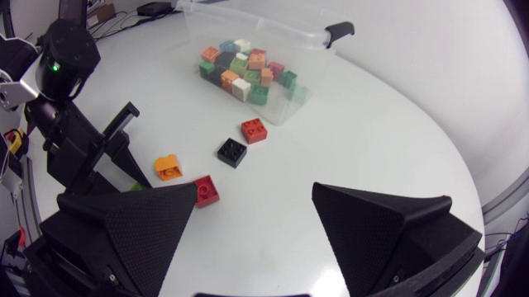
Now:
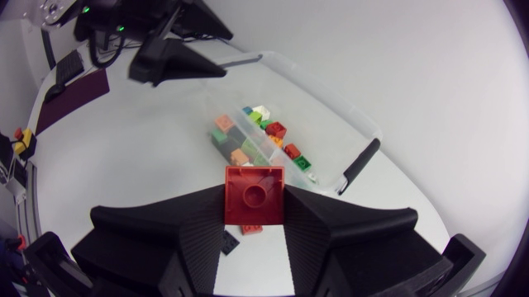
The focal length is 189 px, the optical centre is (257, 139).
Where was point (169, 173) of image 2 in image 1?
[163, 109]
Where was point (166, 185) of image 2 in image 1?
[162, 119]
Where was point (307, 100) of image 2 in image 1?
[280, 19]
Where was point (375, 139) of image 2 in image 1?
[347, 22]
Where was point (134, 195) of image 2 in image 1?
[130, 137]
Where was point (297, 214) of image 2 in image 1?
on the gripper
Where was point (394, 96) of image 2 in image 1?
[362, 16]
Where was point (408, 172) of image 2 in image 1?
[396, 87]
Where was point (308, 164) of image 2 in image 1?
[294, 75]
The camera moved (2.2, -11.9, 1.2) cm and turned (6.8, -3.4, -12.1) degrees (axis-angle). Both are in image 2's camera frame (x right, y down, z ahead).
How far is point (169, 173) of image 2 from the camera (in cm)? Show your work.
In image 1: (163, 109)
Lens distortion: too large to triangulate
Depth by eye ≈ 33.4 cm
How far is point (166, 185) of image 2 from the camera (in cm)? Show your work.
In image 1: (162, 119)
Lens distortion: too large to triangulate
Depth by eye ≈ 31.7 cm
